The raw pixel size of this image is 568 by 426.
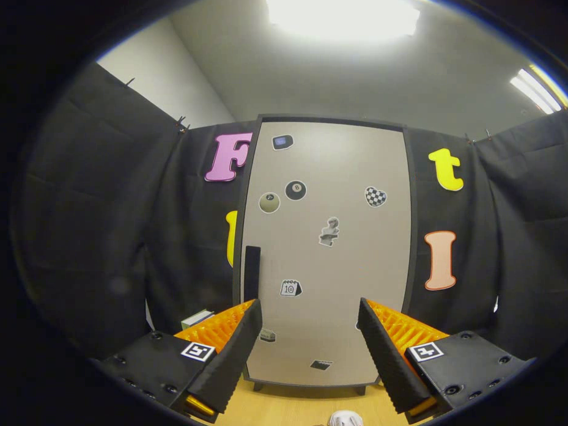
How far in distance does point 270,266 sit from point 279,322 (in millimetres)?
139

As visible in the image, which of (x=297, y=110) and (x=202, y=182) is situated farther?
(x=297, y=110)

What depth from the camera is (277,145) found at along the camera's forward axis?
417 mm

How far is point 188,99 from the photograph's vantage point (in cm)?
125.3

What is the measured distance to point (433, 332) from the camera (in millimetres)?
66

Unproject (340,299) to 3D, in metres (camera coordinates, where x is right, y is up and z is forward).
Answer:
(0.105, -0.191, 0.342)

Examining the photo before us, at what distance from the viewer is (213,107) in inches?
63.58

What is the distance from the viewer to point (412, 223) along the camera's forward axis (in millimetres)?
340

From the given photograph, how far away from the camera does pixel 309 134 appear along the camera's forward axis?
413 millimetres

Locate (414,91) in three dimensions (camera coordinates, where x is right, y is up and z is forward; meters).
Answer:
(1.050, 1.253, 1.136)

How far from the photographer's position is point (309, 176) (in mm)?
394

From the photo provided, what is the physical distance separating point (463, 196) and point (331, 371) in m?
1.02

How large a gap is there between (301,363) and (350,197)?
0.45 metres

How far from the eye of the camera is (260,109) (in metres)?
1.89

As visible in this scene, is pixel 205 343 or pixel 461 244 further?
pixel 461 244

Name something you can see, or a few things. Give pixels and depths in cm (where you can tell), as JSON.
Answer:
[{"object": "light wooden floor", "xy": [279, 414]}, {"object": "closed shoe cabinet door", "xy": [326, 252], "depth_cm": 36.2}]

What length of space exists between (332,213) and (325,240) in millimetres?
62

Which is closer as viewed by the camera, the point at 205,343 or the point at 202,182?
the point at 205,343
